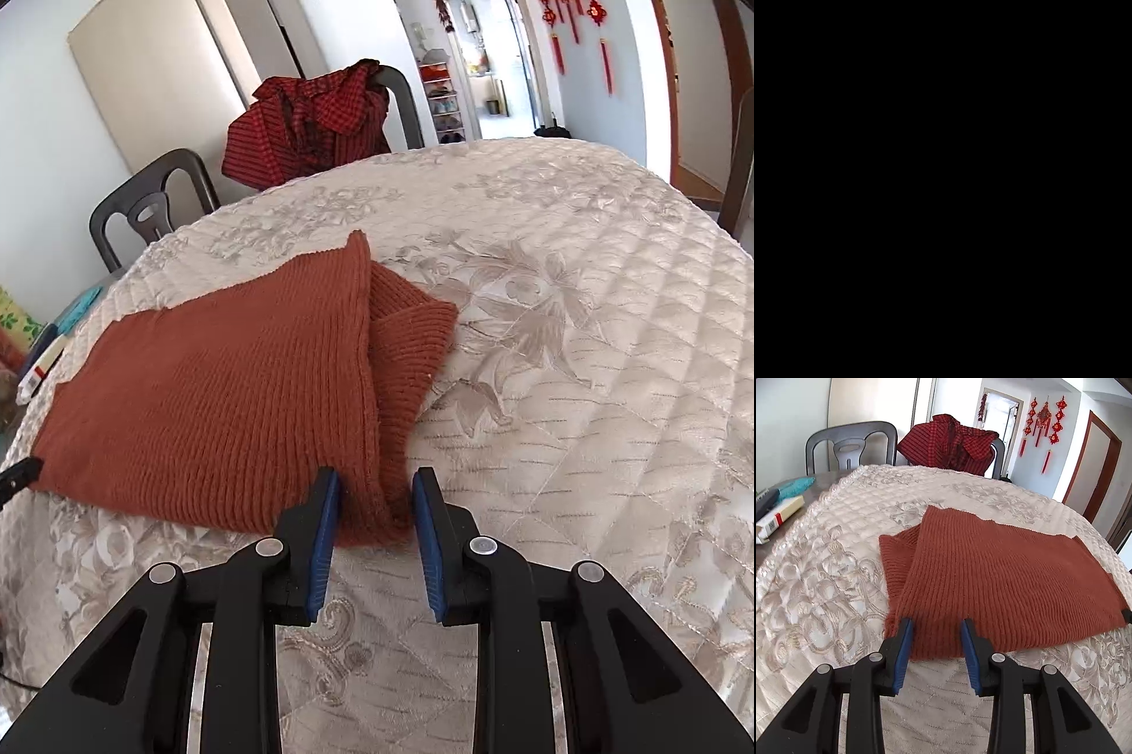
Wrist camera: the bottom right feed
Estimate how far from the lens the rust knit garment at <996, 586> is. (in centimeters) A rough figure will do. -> Depth: 15 centimeters.
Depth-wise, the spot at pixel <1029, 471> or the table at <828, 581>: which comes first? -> The table at <828, 581> is nearer.
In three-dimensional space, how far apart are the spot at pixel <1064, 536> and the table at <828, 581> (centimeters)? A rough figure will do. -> ~37 centimeters
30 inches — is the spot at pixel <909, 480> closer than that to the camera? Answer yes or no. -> Yes
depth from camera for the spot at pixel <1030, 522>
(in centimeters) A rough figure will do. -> Close to 32 centimeters.
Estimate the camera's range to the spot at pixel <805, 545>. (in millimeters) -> It's 176 millimeters away.
